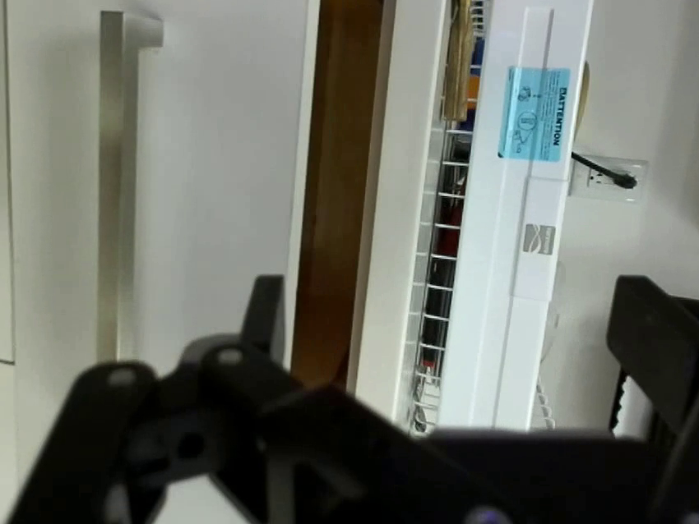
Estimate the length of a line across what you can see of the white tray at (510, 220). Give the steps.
Actual span ≈ 10.2 cm
Opposite edges: (467, 190), (566, 203)
Span in the image = √((566 - 467)² + (203 - 190)²) = 100 px
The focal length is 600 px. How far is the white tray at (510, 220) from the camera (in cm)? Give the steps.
Distance from the camera = focal length · actual span / span in the image = 600 · 10.2 / 100 = 61.2 cm
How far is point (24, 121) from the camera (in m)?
0.618
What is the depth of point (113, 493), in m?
0.082
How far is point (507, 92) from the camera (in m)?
0.635
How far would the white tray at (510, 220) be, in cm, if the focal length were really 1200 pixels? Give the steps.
Distance from the camera = focal length · actual span / span in the image = 1200 · 10.2 / 100 = 122.4 cm
